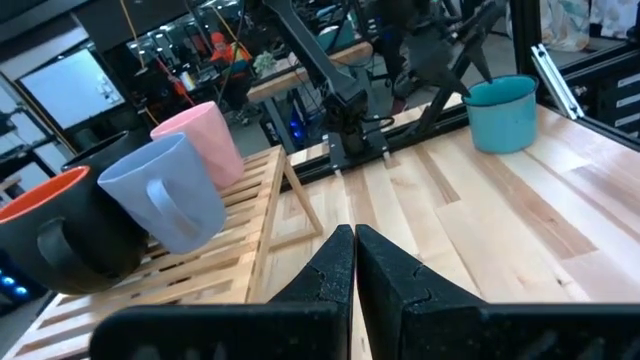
Guess how far the surface at [55, 207] is from the lens. [millimetres] Number only.
Answer: 266
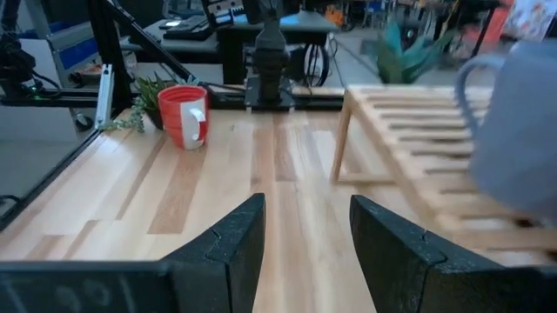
Guess how far the surface at [270, 81] is from the lens. [millimetres] Number only.
Answer: 713
